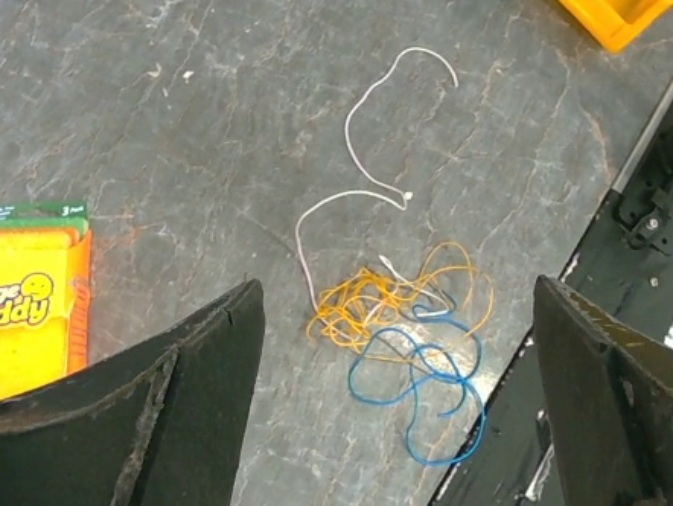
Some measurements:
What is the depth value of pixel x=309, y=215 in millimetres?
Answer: ~482 millimetres
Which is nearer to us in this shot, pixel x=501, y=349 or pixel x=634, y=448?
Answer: pixel x=634, y=448
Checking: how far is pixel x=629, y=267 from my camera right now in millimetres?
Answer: ~522 millimetres
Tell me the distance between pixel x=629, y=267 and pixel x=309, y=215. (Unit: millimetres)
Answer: ~295 millimetres
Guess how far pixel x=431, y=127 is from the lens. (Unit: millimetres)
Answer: ~516 millimetres
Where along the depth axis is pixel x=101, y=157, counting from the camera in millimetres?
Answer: ~463 millimetres
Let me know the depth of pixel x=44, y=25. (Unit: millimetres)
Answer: ~474 millimetres
